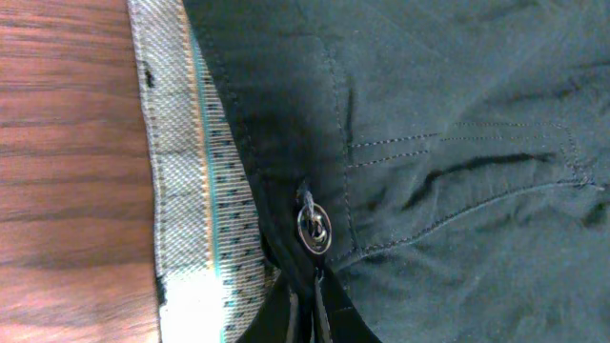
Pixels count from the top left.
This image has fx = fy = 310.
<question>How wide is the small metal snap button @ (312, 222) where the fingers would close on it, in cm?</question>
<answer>1.4 cm</answer>
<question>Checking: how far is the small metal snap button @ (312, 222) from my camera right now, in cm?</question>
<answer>12.3 cm</answer>
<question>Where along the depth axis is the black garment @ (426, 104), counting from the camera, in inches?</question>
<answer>5.9 in</answer>
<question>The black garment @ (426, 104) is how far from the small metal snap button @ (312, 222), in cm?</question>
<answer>8.2 cm</answer>
